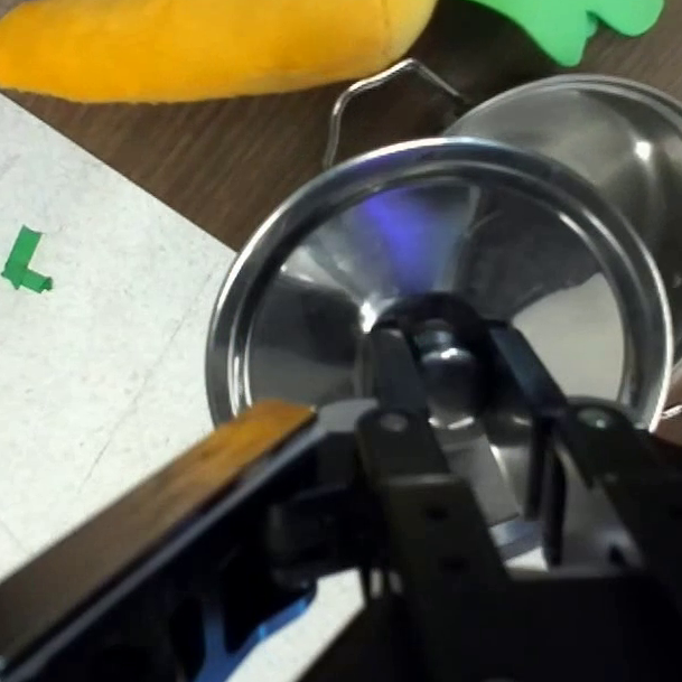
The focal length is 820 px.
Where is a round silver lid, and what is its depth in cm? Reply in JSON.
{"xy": [449, 214], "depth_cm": 16.7}
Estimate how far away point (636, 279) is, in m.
0.169
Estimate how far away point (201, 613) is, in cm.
9.4
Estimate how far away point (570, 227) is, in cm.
16.8
